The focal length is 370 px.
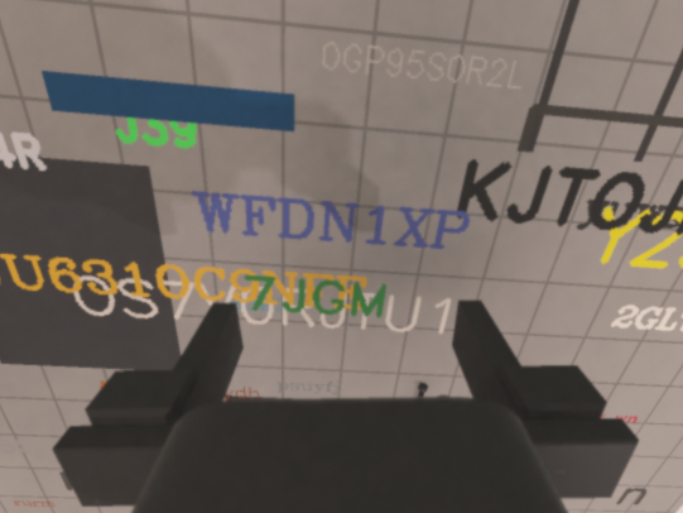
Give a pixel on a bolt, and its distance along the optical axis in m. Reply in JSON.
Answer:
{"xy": [422, 389], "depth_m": 0.189}

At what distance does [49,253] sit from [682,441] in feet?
1.161

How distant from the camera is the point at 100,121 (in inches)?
5.25

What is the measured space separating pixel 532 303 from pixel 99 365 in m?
0.214

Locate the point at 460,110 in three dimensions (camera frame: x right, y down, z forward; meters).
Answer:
(0.043, -0.053, 0.131)

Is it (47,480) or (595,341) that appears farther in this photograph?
(47,480)

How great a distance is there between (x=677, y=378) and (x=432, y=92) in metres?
0.204

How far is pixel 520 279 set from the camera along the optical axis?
16.3cm

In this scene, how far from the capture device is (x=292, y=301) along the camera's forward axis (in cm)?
16.9

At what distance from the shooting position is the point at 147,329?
176 millimetres

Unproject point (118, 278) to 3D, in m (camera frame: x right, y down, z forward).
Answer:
(-0.098, 0.010, 0.163)

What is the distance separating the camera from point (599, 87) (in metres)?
0.127

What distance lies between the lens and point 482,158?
13.8 cm

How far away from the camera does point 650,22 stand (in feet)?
0.386

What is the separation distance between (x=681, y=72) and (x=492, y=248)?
87mm

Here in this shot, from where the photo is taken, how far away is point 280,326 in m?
0.176
